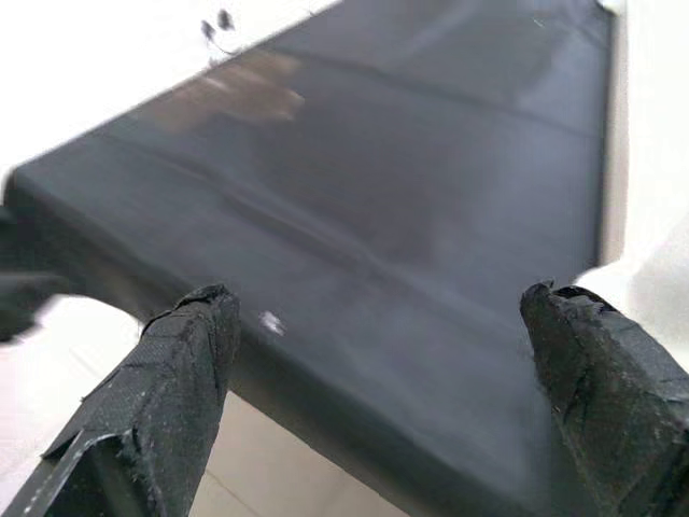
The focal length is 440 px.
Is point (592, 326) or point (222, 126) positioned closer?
point (592, 326)

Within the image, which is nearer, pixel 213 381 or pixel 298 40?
pixel 213 381

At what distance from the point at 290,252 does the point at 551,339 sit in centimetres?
14.9

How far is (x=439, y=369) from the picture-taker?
6.84 inches

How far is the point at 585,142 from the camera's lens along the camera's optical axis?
27.0 centimetres

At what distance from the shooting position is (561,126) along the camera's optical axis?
0.28 meters

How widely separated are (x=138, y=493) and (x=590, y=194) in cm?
24.9

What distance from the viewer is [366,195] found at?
24.5cm

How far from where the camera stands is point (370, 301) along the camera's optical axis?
197mm

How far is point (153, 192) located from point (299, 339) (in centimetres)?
13.6

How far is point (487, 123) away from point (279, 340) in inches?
8.08

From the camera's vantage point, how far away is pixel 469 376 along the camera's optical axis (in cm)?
17.1

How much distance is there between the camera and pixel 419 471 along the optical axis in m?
0.15

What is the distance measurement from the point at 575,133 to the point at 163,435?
0.30 metres

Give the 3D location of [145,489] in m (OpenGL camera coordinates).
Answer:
(-0.029, -0.033, -0.061)

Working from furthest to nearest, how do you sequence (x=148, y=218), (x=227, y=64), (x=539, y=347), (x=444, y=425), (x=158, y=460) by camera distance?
(x=227, y=64) > (x=148, y=218) > (x=444, y=425) > (x=539, y=347) > (x=158, y=460)

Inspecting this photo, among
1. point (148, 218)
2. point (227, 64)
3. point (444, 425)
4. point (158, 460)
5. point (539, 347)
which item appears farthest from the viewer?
point (227, 64)

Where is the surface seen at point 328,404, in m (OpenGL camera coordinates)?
(-0.007, -0.057, -0.167)

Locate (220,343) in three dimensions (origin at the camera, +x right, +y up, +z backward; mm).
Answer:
(-26, -18, -88)

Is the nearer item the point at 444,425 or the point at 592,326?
the point at 592,326

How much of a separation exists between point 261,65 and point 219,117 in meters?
0.09

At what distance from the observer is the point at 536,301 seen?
0.310 feet

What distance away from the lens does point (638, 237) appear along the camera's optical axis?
204 millimetres
